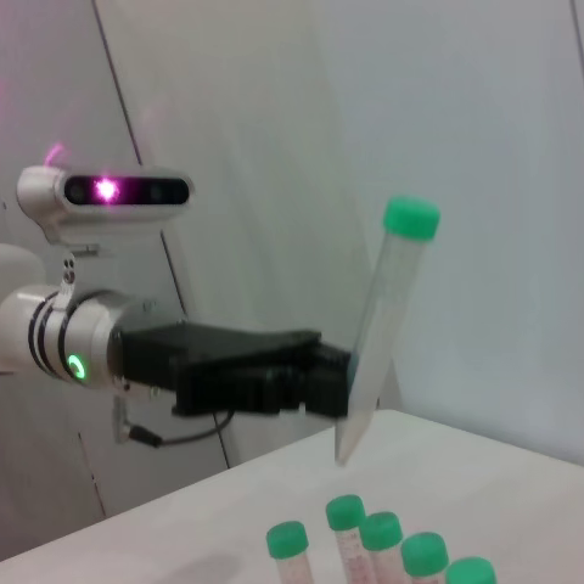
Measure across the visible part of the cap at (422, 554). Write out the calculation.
True size ≈ 2.0 cm
Edge pixels: (403, 559), (446, 549)
Size in the image = √((446 − 403)² + (559 − 549)²) = 44 px
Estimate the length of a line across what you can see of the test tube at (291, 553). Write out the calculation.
True size ≈ 1.7 cm
Edge pixels: (272, 556), (306, 551)
Size in the image = √((306 − 272)² + (556 − 551)²) = 34 px
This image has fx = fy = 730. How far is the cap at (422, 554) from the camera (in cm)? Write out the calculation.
Depth = focal length × true size / size in the image = 730 × 2.0 / 44 = 33.2 cm
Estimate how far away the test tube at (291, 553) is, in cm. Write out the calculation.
Depth = focal length × true size / size in the image = 730 × 1.7 / 34 = 36.5 cm
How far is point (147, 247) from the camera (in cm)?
179.2
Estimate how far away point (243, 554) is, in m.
0.66
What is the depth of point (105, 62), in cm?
172.6
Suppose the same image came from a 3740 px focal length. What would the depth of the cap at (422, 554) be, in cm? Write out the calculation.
Depth = focal length × true size / size in the image = 3740 × 2.0 / 44 = 170.0 cm
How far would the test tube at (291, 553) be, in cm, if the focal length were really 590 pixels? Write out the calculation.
Depth = focal length × true size / size in the image = 590 × 1.7 / 34 = 29.5 cm
